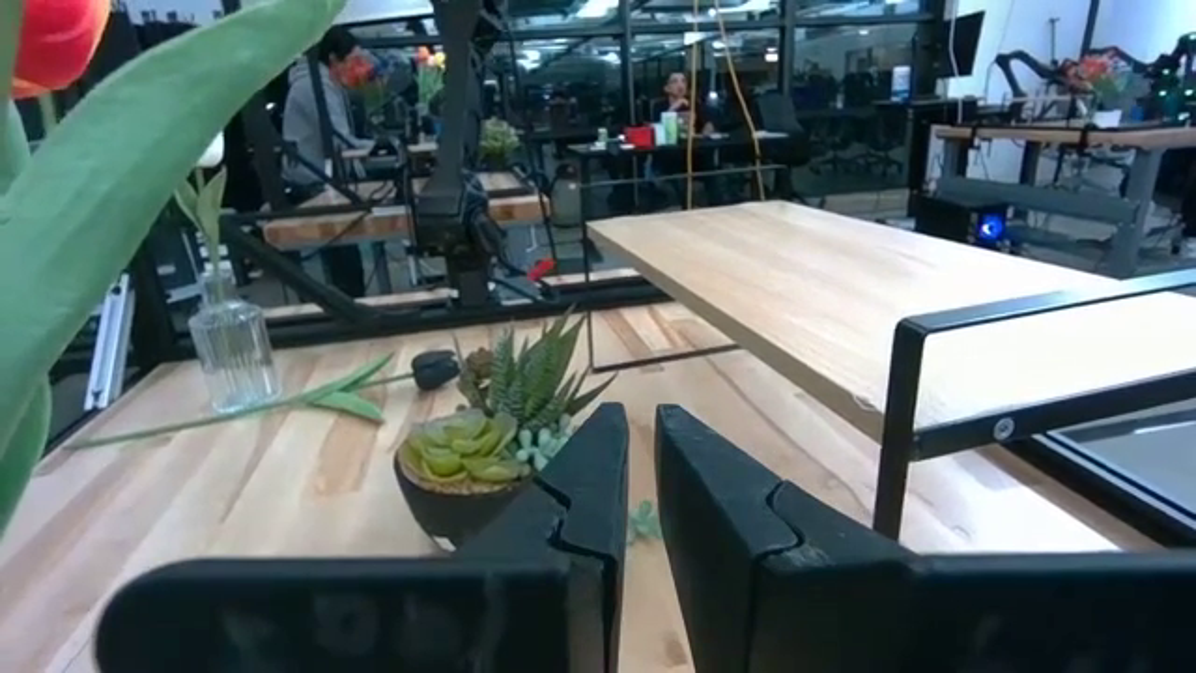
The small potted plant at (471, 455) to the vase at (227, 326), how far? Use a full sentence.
The distance of the small potted plant at (471, 455) from the vase at (227, 326) is about 34.7 centimeters.
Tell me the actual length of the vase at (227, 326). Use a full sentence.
The estimate for the length of the vase at (227, 326) is 12.6 centimeters.
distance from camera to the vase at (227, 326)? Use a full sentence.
Relative to the camera, the vase at (227, 326) sits at a depth of 54.5 centimeters.
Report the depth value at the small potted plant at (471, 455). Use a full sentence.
From the lens, the small potted plant at (471, 455) is about 33.3 centimeters away.
